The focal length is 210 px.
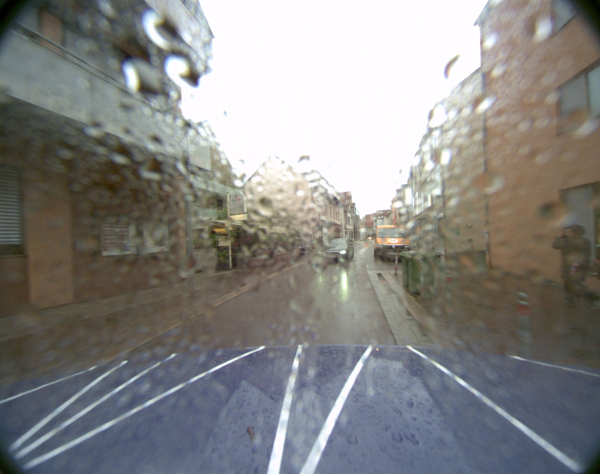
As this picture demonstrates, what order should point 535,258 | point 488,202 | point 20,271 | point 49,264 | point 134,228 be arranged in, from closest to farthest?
point 20,271 → point 49,264 → point 134,228 → point 535,258 → point 488,202

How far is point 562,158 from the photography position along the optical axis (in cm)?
576

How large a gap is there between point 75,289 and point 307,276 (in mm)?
6930

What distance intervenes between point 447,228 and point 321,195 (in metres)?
14.9

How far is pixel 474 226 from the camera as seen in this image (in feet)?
40.6

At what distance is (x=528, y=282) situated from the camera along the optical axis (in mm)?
6924

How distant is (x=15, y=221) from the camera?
4.18 meters

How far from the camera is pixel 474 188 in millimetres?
12302

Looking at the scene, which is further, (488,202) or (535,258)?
(488,202)

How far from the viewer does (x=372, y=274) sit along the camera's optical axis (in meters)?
8.90

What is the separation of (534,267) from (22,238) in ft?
43.3

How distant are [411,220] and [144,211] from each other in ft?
99.3

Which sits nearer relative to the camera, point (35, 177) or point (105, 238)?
point (35, 177)

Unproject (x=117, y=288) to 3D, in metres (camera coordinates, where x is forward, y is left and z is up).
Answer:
(5.64, 4.91, -1.33)

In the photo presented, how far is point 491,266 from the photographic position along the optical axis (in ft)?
28.0

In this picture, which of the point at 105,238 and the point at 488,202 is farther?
the point at 488,202

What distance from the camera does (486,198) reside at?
855cm

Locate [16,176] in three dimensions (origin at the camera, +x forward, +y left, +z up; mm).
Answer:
(4148, 5598, 1241)

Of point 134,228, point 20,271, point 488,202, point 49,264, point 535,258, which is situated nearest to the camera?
point 20,271

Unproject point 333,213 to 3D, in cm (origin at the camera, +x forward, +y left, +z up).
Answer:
(3127, -480, 378)

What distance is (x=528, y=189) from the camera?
22.4 feet

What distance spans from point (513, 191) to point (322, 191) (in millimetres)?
18481

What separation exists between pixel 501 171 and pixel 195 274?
14.4 meters
